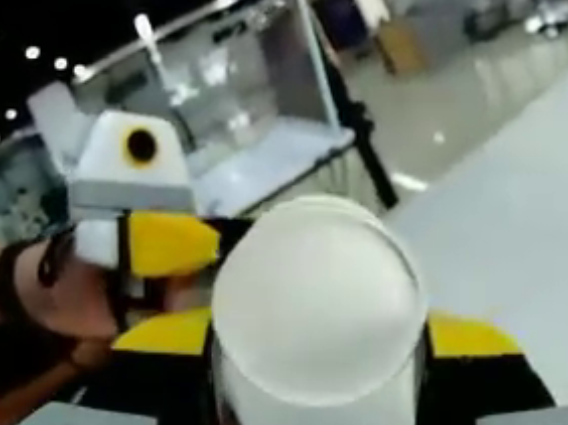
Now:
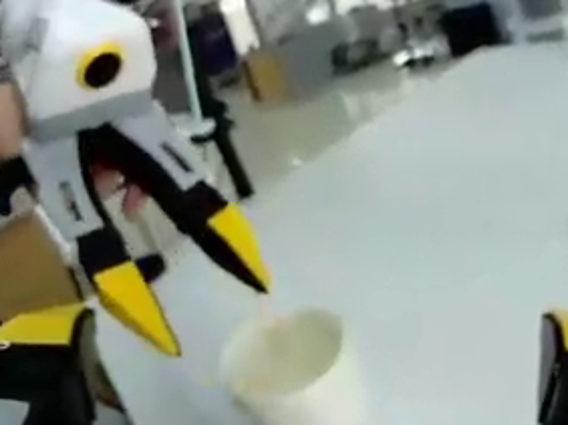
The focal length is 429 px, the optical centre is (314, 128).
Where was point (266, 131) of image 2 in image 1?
[404, 103]
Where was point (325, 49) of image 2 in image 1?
[456, 18]
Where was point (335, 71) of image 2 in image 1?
[468, 39]
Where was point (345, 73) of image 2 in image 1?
[478, 41]
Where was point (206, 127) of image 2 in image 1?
[344, 138]
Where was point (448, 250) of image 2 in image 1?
out of view
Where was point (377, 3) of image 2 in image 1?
out of view
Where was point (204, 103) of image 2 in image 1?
[339, 104]
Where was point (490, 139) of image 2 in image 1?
out of view
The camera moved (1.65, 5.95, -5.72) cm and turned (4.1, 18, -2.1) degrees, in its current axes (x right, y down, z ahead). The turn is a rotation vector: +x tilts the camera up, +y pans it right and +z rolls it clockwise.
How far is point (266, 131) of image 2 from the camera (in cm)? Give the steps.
Match in image 1: (404, 103)
Lens distortion: small
Without the rotation = (404, 103) rotated by (-4.1, -18, 2.1) degrees = (268, 135)
Disparity in y = 135 - 131 = 4 px, too small to triangulate
Depth ≈ 470.6 cm
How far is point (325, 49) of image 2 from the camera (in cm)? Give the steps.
Match in image 1: (456, 18)
Lens distortion: too large to triangulate
Depth ≈ 531.1 cm
